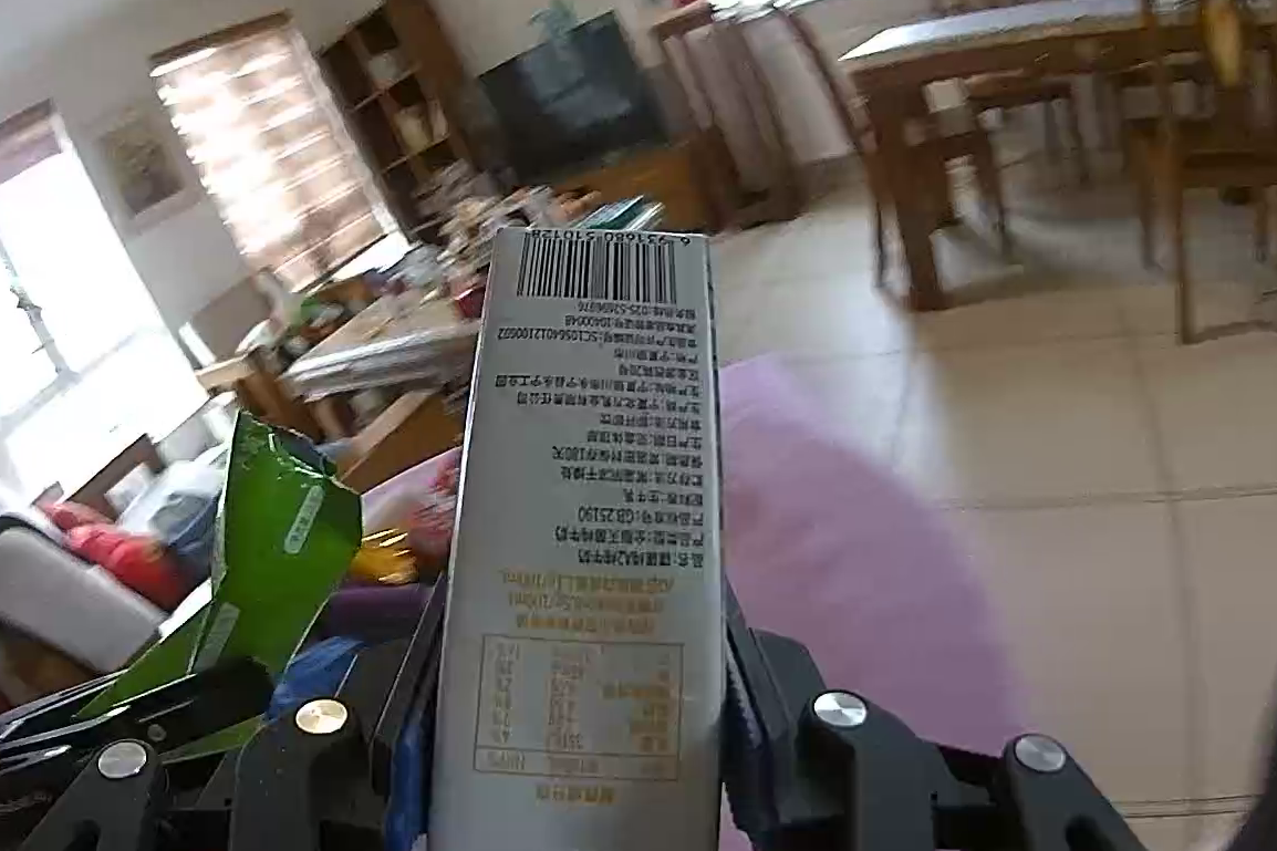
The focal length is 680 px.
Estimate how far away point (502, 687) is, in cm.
8.7
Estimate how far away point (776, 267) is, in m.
2.71
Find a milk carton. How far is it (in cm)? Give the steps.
Location: (587, 567)
Opposite edges: (448, 598), (721, 613)
Apparent span = sqrt((721 - 448)**2 + (613 - 598)**2) = 273 px
Actual span ~ 3.8 cm
Distance from the camera = focal length * actual span / apparent span = 680 * 3.8 / 273 = 9.5 cm
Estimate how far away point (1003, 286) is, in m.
1.83
